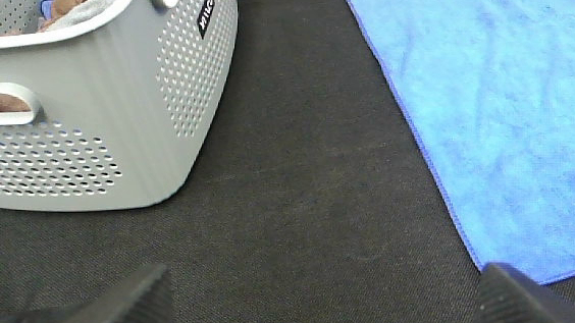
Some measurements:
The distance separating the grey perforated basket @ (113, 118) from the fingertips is 29.1 cm.
